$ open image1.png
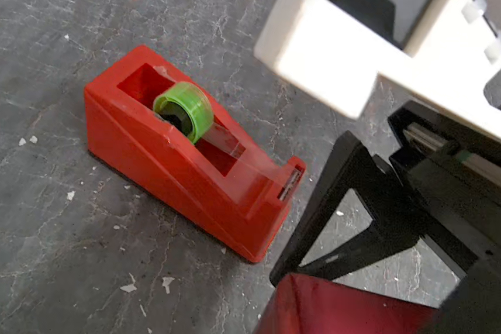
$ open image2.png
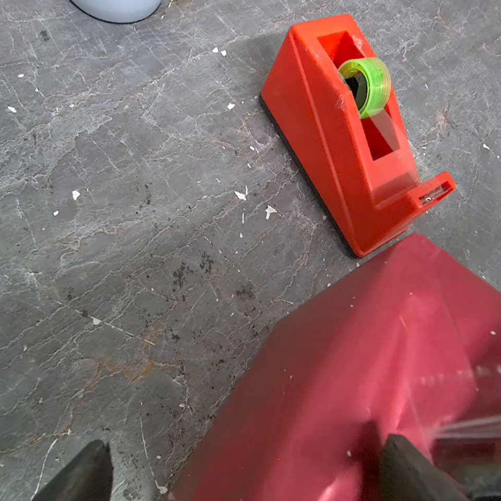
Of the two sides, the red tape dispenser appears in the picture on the right.
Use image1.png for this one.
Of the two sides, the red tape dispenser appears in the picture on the left.
